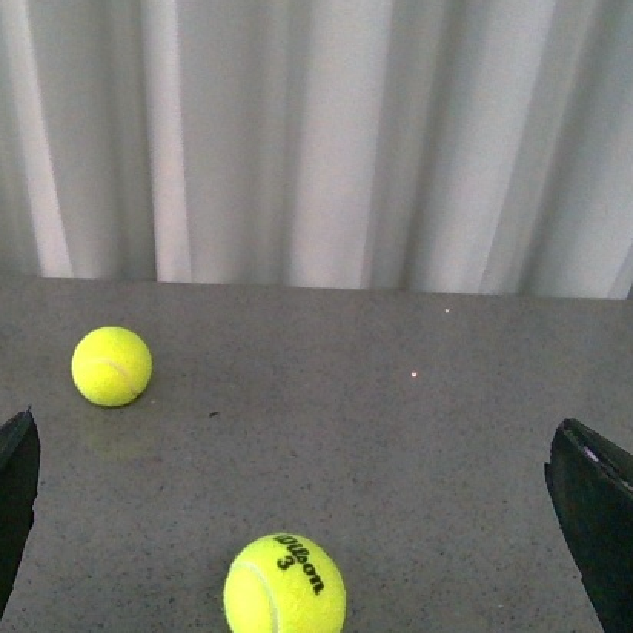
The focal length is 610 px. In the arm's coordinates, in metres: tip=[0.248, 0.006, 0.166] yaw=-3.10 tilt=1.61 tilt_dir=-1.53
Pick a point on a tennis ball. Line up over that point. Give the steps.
Tennis ball: pixel (283, 592)
Going straight down, the gripper lands: below the image
Error right in the image: about 0.013 m
Error up in the image: about 0.130 m
Image right, in the arm's axes = (cos(yaw), sin(yaw)) = (cos(-3.10), sin(-3.10)) = (-0.999, -0.042)
Image up, in the arm's axes = (-sin(yaw), cos(yaw)) = (0.042, -0.999)
Move = error right * image right + error up * image up = 0.013 * (-0.999, -0.042) + 0.130 * (0.042, -0.999) = (-0.008, -0.130) m
Goal = tip + move = (0.248, 0.006) + (-0.008, -0.130) = (0.240, -0.124) m
Length of the move = sqrt((-0.008)^2 + (-0.130)^2) = 0.130 m
Lined up already (within 0.02 m)? 0.130 >= 0.02, so no
